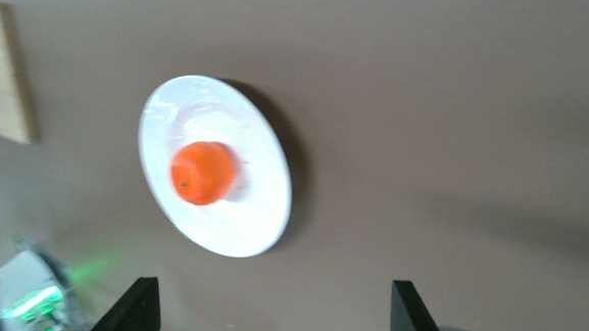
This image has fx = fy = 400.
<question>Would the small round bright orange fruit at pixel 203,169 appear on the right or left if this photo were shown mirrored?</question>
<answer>right</answer>
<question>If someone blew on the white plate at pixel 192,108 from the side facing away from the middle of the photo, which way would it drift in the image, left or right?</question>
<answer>right</answer>
